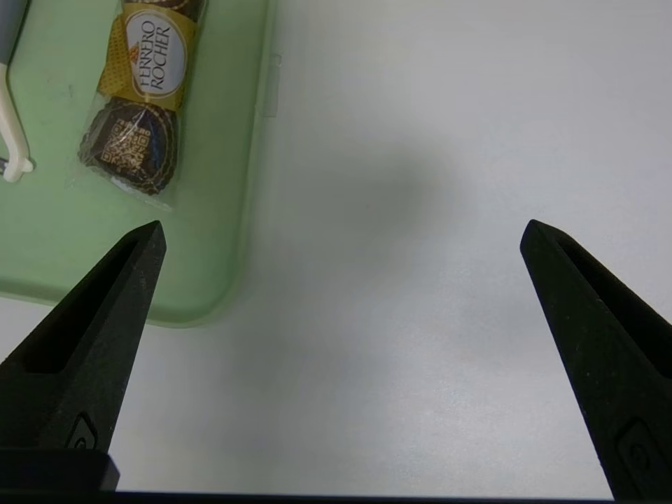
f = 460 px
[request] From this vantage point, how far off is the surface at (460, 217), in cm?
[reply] 22.4
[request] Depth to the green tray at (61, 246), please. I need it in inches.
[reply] 9.4
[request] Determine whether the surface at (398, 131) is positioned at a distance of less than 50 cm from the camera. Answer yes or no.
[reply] yes
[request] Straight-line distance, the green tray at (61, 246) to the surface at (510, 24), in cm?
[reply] 25.4
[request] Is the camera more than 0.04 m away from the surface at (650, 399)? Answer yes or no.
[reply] yes
